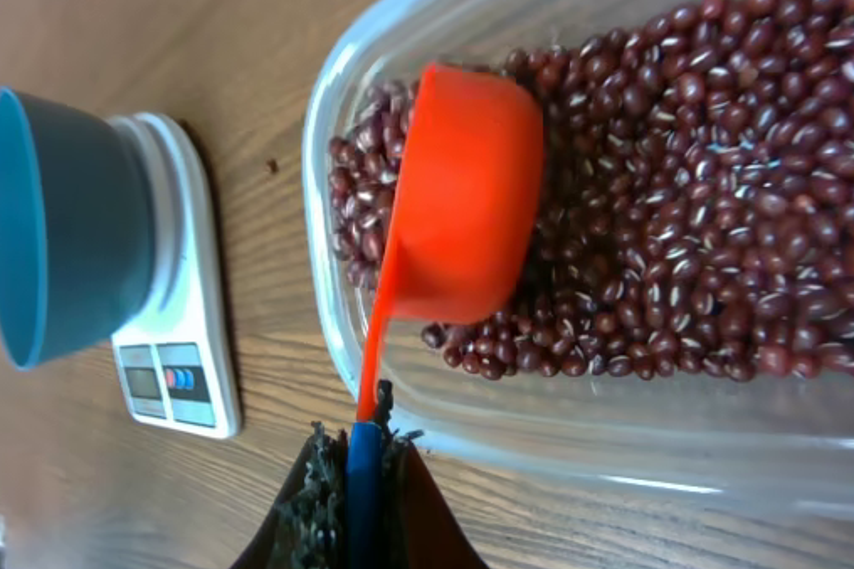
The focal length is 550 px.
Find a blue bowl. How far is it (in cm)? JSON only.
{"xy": [66, 191], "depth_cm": 27.2}
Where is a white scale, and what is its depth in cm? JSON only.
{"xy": [170, 344], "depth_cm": 35.9}
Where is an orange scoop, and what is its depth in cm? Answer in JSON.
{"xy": [469, 182], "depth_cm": 12.0}
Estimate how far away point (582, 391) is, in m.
0.182
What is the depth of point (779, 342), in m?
0.119
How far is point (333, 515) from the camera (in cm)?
6.6
